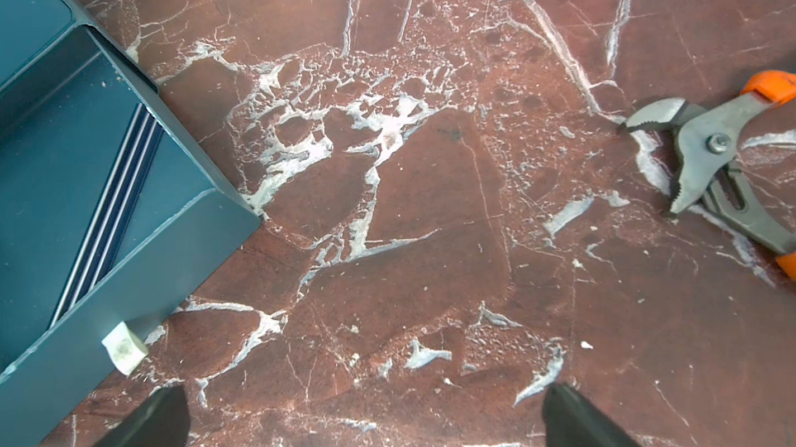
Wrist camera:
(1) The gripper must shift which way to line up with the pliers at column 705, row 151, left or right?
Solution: Right
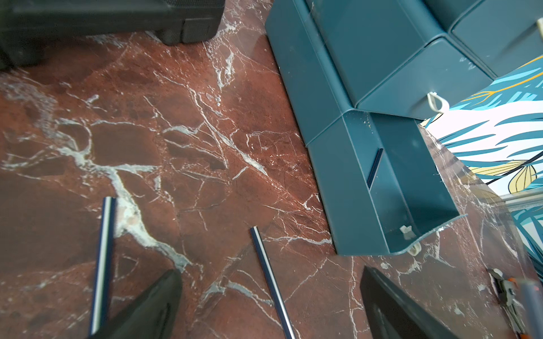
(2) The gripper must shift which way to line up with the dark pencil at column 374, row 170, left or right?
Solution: Right
